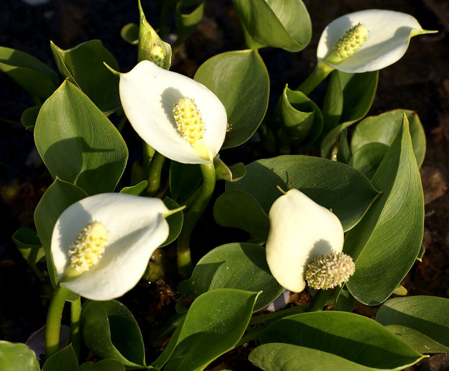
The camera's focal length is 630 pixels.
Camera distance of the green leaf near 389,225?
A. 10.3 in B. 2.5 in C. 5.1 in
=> A. 10.3 in
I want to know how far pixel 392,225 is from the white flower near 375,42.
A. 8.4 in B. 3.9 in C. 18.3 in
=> B. 3.9 in
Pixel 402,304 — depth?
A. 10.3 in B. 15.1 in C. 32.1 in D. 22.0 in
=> A. 10.3 in
